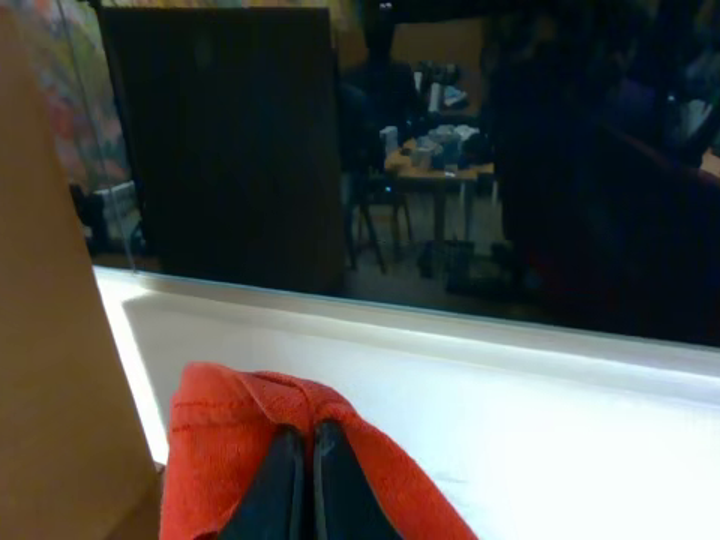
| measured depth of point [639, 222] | 56.7 centimetres. |
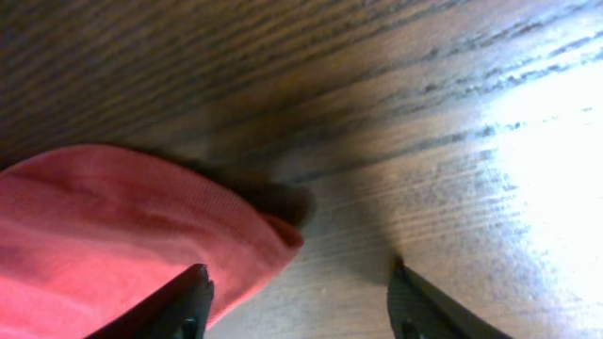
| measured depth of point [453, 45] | 5.8 centimetres. |
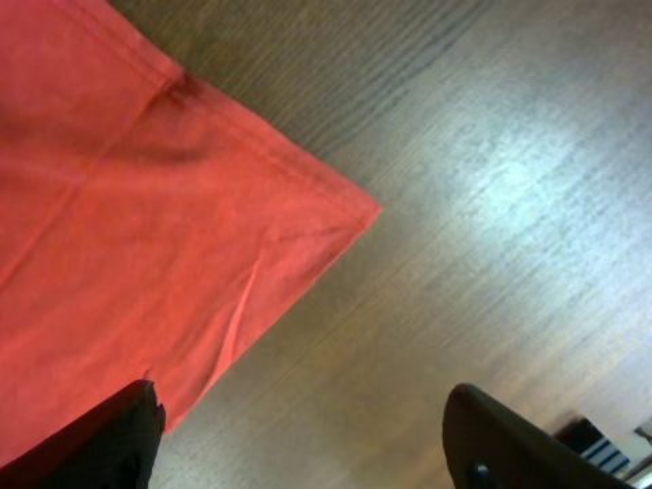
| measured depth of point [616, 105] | 26.3 centimetres. |
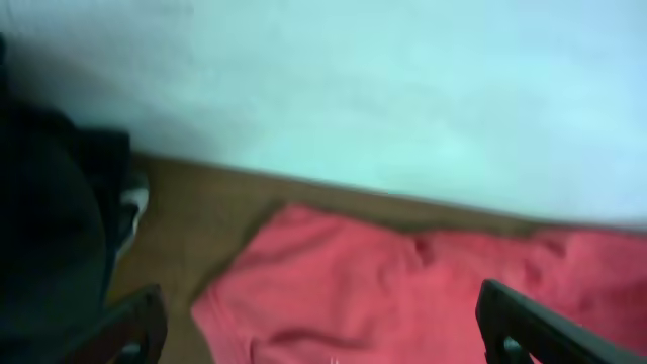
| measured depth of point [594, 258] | 37.6 centimetres. |
